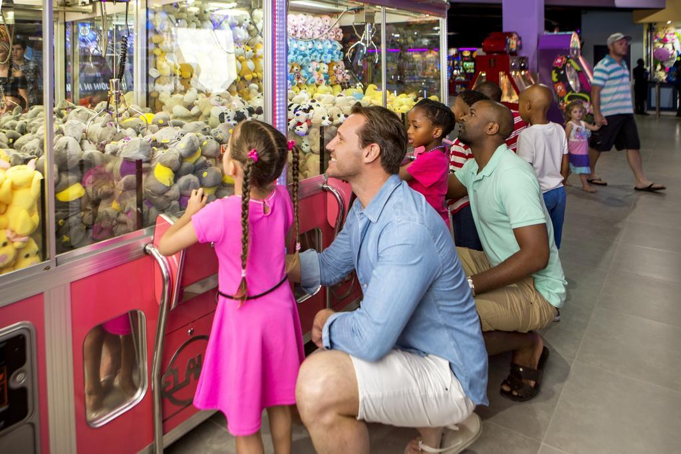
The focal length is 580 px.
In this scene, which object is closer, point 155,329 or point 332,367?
point 332,367

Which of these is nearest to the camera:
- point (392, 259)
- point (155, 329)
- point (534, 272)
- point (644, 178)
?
point (392, 259)

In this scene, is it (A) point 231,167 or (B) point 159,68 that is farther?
(B) point 159,68

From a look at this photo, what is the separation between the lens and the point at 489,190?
2.28 metres

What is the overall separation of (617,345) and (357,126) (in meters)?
1.84

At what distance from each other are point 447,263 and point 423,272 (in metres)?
0.10

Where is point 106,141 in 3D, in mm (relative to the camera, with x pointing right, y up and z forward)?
(-763, 278, 1891)

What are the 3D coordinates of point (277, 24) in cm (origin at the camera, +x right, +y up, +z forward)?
(-24, 76, 217)

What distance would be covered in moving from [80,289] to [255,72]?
3.76ft

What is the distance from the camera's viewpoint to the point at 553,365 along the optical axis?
251 centimetres

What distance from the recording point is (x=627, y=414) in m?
2.14

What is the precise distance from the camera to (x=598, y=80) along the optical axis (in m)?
6.12

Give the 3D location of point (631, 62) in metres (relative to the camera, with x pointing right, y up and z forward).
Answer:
(8.82, 5.00, 17.58)

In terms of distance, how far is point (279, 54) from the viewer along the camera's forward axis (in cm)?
221

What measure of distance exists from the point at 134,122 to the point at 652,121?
14532 millimetres

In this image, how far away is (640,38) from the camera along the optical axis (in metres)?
17.3

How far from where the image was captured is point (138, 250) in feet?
5.43

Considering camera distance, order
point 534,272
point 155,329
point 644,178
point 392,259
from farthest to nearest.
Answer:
point 644,178, point 534,272, point 155,329, point 392,259

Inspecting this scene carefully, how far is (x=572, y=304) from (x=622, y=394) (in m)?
0.96

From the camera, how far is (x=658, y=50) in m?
16.0

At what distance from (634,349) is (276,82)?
1.99 metres

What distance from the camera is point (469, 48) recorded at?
20.0 meters
